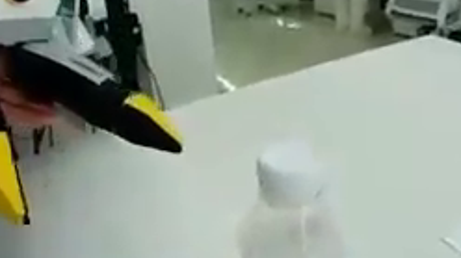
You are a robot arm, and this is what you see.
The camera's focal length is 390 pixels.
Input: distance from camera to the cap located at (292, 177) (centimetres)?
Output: 17.5 cm
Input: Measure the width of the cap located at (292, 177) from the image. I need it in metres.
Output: 0.030 m
